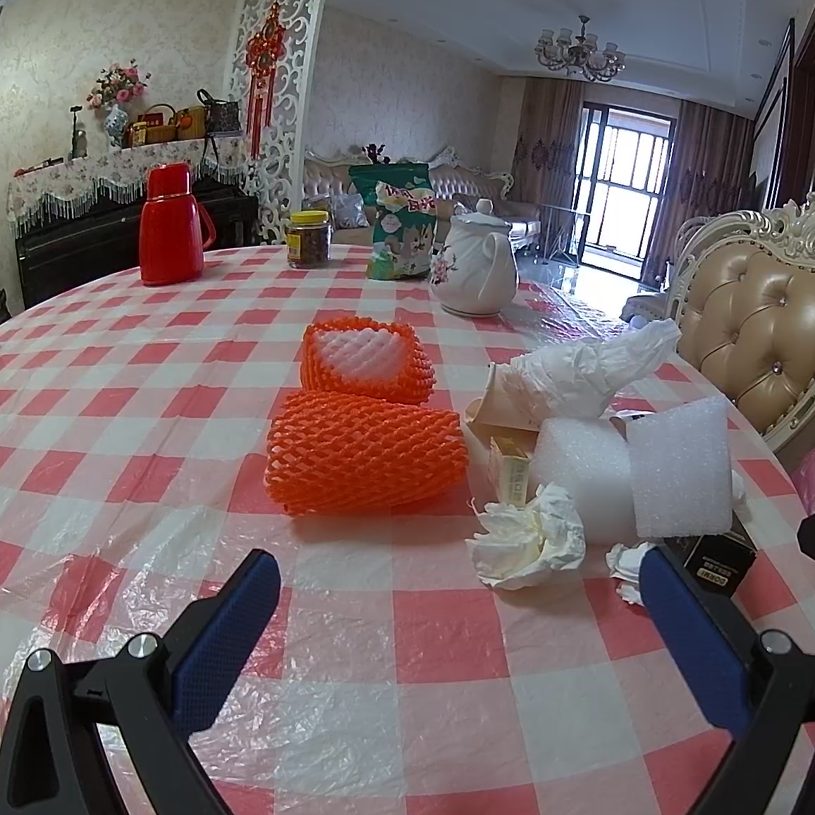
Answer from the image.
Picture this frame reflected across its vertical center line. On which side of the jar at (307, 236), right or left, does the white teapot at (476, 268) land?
Left.
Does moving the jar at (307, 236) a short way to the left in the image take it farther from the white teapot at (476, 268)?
Yes.
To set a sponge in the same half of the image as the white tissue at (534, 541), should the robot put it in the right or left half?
Right.
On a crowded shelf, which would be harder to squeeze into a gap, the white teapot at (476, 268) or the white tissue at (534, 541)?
The white teapot.
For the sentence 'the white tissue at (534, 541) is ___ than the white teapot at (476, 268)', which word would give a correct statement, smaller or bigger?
Smaller.
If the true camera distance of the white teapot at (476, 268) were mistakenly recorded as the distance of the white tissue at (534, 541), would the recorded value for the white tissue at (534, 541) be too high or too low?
Too high.
